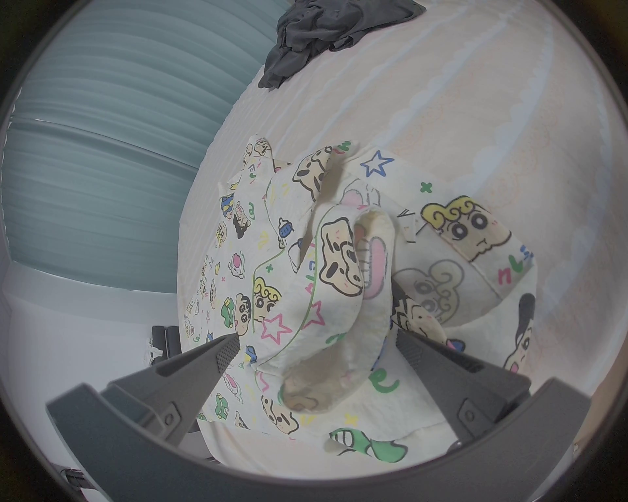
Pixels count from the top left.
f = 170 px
### depth check: the point at (169, 347) beyond the point at (254, 137)? Answer yes or no.
yes

### Compute the depth of the point at (227, 222) in camera coordinates. Answer in a sentence.
I'd say 273 mm.

### Estimate how far from the lens the point at (207, 232) is. Answer in a sentence.
It's about 402 mm away.

